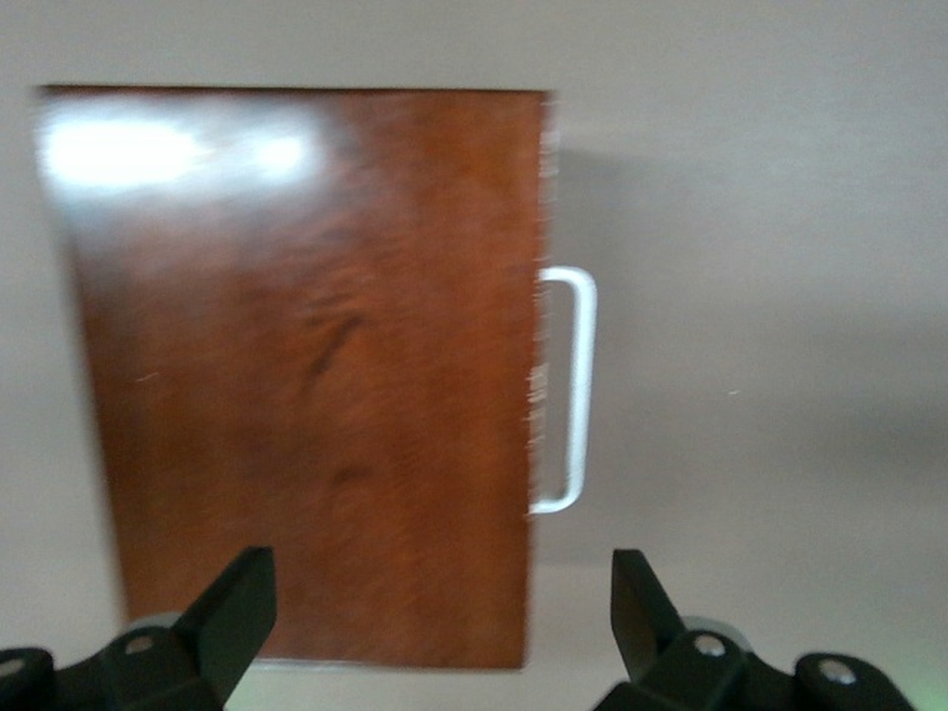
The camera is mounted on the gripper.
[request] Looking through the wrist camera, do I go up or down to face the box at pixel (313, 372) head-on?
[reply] up
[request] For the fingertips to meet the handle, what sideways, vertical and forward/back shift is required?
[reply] right: 10.6cm, up: 0.4cm, forward: 37.5cm
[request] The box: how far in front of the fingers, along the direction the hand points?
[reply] roughly 15.6cm
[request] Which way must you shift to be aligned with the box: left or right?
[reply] left
